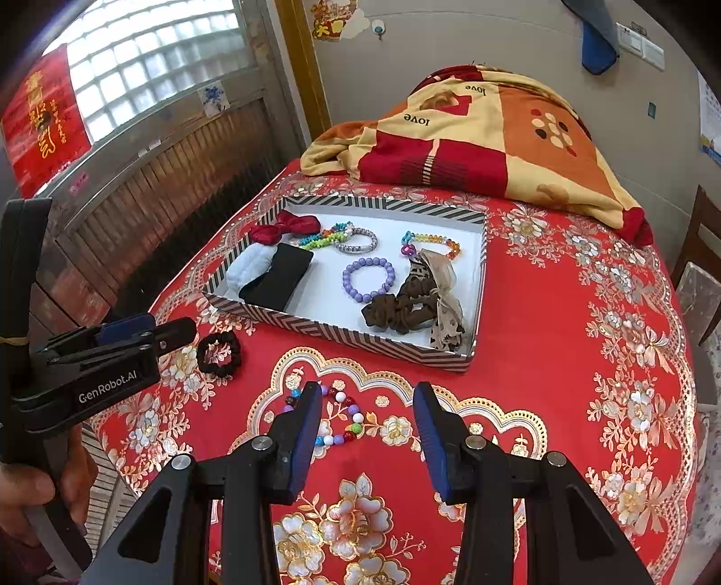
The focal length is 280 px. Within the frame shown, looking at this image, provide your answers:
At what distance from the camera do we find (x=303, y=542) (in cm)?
17.6

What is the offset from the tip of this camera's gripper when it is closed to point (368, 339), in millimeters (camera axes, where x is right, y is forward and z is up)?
(4, 121, 18)

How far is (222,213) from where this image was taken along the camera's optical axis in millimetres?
594

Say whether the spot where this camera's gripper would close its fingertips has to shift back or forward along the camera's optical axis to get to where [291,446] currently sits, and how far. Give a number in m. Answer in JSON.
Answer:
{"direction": "back", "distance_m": 0.056}

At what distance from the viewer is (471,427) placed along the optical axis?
217 mm

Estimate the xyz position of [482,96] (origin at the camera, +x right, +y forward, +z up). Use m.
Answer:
(0.295, 0.473, 0.551)

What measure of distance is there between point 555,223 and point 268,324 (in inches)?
18.27

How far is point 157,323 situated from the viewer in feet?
1.161

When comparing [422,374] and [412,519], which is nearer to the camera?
[412,519]

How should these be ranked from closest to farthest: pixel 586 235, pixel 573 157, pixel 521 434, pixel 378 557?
pixel 378 557 → pixel 521 434 → pixel 586 235 → pixel 573 157

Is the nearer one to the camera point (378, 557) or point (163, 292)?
point (378, 557)

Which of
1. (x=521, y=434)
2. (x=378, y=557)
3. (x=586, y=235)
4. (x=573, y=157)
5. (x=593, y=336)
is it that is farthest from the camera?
(x=573, y=157)

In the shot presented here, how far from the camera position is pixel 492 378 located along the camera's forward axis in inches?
9.48

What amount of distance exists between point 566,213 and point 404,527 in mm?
528

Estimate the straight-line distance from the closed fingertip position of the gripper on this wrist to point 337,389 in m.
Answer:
0.135

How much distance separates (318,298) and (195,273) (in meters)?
0.253

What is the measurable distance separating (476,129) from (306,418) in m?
0.573

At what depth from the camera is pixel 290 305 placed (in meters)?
0.327

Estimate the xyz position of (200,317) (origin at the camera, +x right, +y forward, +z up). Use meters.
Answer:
(-0.227, 0.343, 0.001)

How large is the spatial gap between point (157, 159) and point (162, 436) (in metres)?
0.510

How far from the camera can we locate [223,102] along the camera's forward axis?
44.0cm

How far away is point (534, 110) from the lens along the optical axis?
1.357ft

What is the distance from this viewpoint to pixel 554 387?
0.726ft

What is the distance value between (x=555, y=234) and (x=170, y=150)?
29.00 inches

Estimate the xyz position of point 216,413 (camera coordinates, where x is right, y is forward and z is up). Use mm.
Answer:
(-158, 257, -102)

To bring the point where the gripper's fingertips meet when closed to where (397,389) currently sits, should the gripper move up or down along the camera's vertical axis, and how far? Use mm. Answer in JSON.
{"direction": "down", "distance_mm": 28}

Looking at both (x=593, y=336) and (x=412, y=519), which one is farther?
(x=593, y=336)
